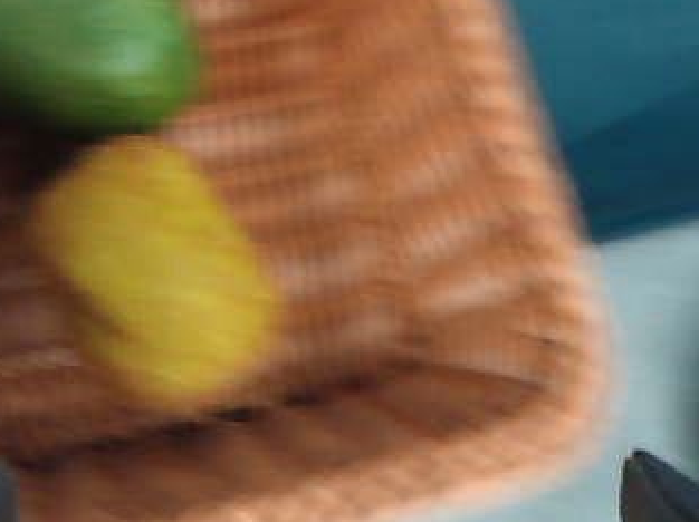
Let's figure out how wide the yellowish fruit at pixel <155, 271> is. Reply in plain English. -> Best guess: 47 mm.
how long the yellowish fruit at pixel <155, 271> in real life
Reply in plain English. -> 70 mm end to end.
